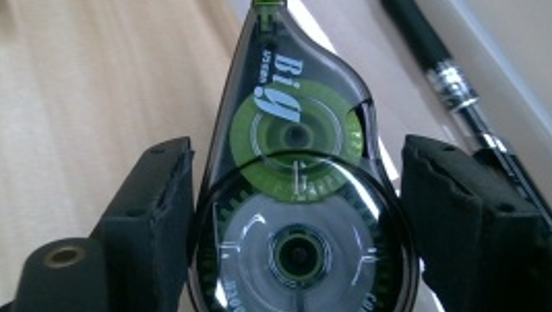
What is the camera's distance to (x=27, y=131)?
153mm

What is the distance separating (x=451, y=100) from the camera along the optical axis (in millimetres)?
176

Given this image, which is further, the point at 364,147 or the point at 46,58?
the point at 46,58

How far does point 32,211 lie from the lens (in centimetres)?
14.6

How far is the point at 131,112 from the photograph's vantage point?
160 mm

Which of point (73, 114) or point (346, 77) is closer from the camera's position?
point (346, 77)

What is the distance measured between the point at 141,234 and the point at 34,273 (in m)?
0.015

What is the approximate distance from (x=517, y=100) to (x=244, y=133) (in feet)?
0.456

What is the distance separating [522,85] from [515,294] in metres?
0.139

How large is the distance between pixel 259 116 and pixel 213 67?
0.083 metres

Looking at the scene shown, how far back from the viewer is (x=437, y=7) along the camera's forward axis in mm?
192

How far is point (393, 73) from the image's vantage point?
0.590 feet

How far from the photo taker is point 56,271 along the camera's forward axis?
6.0cm

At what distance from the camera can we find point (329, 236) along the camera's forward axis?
0.087 metres

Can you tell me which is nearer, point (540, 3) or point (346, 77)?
point (346, 77)

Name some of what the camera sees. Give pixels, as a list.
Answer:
- clear box (546,15)

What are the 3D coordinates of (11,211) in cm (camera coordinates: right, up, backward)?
(-8.7, -1.8, -14.5)

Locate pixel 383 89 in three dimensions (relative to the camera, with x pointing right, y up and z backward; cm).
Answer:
(4.2, 2.6, -17.6)
